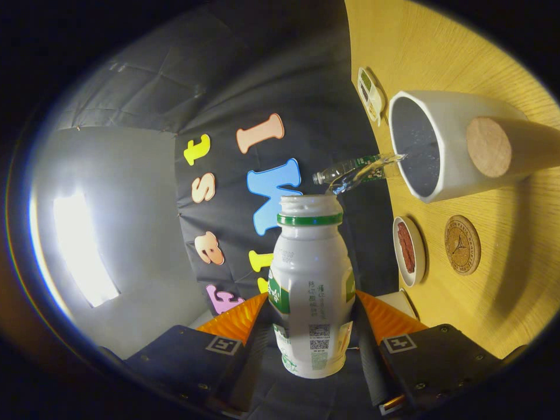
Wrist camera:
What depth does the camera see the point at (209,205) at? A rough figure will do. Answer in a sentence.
By my estimate, the point at (209,205) is 89 cm from the camera.
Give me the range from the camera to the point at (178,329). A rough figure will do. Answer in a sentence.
Measured from the camera, the point at (178,329) is 7 cm away.
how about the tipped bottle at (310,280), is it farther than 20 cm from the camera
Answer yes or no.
no
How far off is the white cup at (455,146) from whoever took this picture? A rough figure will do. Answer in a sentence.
In this image, the depth of the white cup at (455,146) is roughly 5 cm.
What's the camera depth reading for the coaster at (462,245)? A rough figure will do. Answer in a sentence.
In camera coordinates, the coaster at (462,245) has a depth of 15 cm.
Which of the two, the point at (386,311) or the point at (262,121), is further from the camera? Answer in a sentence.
In this photo, of the point at (386,311) and the point at (262,121), the more distant one is the point at (262,121).
